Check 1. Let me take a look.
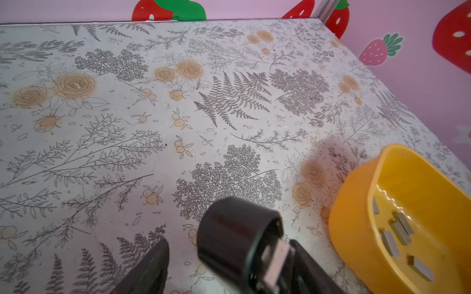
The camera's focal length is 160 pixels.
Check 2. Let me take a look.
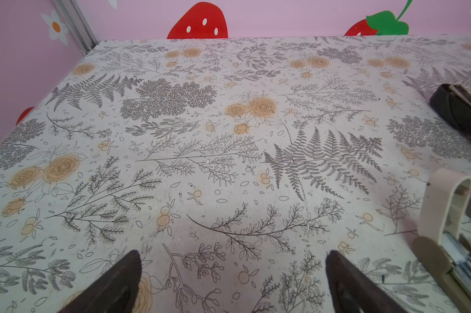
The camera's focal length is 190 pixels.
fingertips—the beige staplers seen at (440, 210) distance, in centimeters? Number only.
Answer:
16.4
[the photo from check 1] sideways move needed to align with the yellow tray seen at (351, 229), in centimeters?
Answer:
right: 12.7
